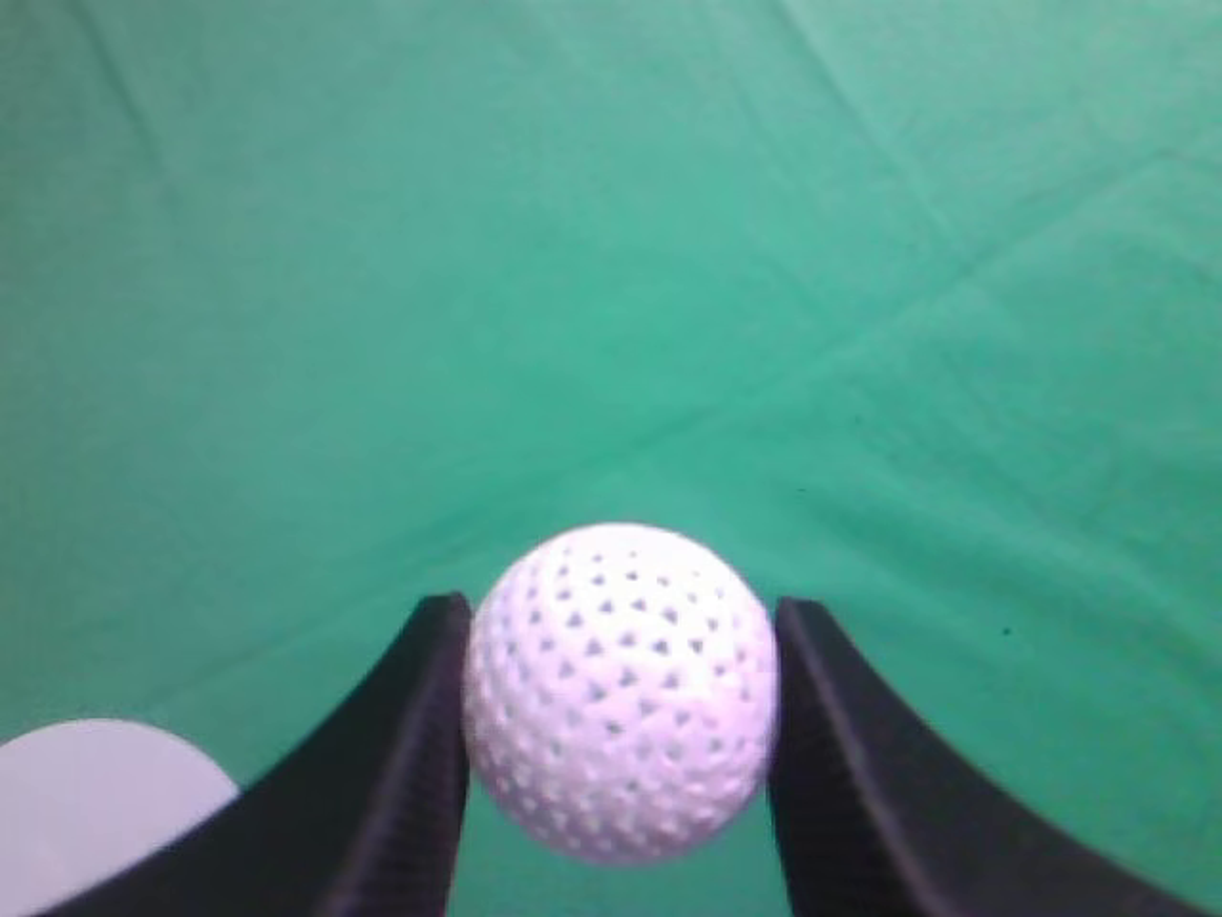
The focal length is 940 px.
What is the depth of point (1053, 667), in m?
0.30
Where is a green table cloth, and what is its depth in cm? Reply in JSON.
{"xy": [388, 291], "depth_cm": 33.3}
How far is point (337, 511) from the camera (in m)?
0.33
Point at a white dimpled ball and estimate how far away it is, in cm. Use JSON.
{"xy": [621, 669], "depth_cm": 10.0}
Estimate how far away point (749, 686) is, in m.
0.10
